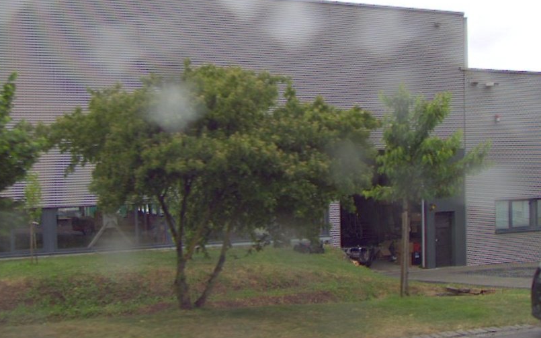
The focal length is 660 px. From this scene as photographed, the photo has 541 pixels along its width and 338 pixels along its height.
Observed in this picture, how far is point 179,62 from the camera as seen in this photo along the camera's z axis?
948 centimetres

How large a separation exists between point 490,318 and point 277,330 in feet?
11.9

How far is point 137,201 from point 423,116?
513 centimetres

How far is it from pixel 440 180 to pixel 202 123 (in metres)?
4.93

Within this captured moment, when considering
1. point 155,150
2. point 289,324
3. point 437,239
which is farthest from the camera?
point 437,239

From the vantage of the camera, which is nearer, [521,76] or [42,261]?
[42,261]

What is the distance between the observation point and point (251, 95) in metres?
8.55

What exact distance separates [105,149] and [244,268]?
26.9 ft

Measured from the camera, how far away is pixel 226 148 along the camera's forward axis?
7.64 m

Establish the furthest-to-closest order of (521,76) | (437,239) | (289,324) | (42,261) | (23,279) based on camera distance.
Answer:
1. (521,76)
2. (437,239)
3. (42,261)
4. (23,279)
5. (289,324)

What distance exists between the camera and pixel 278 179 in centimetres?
805

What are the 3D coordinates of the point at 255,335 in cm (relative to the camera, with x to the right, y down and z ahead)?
(-18, 184, 750)

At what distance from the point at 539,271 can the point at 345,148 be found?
2.81m

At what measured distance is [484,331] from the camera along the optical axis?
27.9ft

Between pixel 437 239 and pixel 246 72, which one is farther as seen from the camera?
pixel 437 239

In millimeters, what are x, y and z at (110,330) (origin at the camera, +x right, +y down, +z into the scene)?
(-1835, 1778, 7333)

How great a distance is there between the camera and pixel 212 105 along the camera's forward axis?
8135 millimetres

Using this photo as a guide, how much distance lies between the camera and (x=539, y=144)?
2969 centimetres

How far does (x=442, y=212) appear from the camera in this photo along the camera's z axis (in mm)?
27712

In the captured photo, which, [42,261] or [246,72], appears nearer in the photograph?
[246,72]

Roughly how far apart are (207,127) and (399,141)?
437 centimetres

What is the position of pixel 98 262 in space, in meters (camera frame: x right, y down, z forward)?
(-4.16, 2.16, 15.48)

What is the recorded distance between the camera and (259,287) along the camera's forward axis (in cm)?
1611
